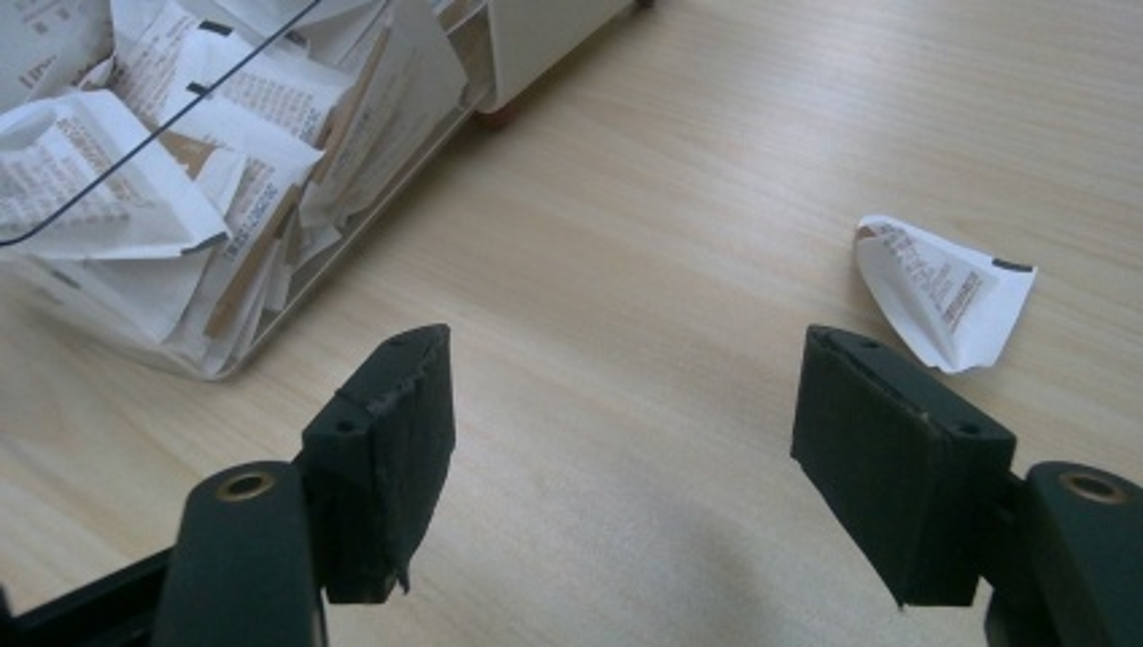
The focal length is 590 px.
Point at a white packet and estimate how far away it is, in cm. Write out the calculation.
Location: (950, 292)
Endpoints: (861, 274), (1011, 327)
Apparent span = sqrt((1011 - 861)^2 + (327 - 274)^2) = 159 px
Real span: about 3.8 cm
Depth = focal length * real span / apparent span = 590 * 3.8 / 159 = 14.1 cm
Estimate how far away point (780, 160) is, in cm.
20.6
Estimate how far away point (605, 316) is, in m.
0.164
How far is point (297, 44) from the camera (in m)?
0.157
